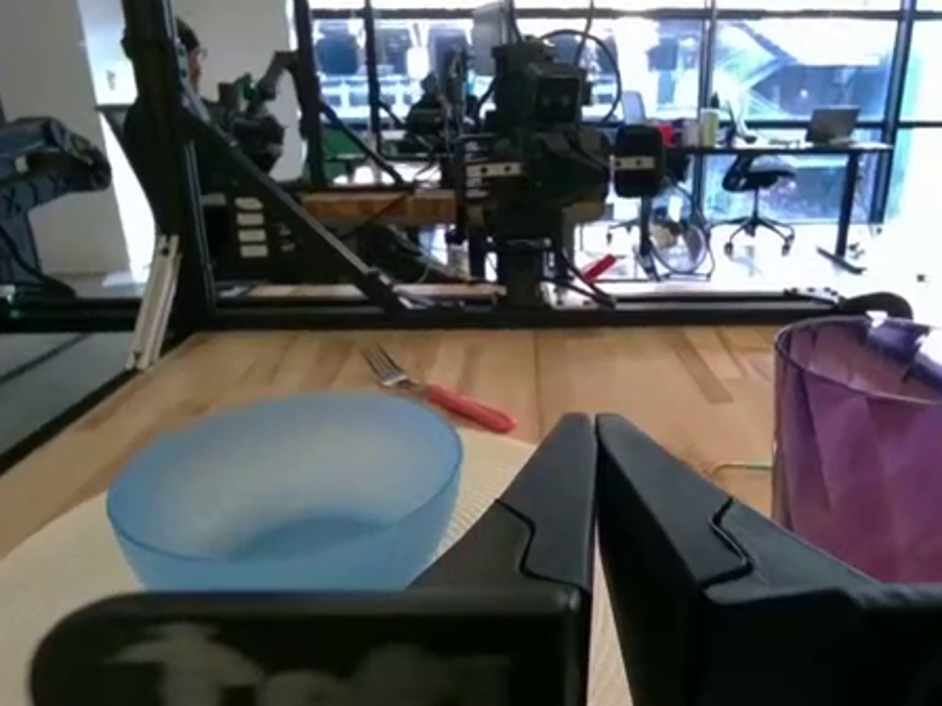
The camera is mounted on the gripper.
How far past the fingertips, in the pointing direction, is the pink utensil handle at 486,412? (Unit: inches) roughly 15.5 inches
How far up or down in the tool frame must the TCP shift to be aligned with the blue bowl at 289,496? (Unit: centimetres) down 18.1 centimetres
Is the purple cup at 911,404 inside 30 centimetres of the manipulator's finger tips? yep
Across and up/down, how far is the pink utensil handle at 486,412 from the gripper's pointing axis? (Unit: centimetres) left 5.4 centimetres; down 19.5 centimetres
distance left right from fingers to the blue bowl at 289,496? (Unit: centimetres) left 16.2 centimetres
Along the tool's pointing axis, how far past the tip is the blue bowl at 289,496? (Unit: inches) roughly 10.0 inches
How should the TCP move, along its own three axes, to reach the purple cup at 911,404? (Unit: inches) right 3.8 inches; down 1.3 inches; forward 3.2 inches
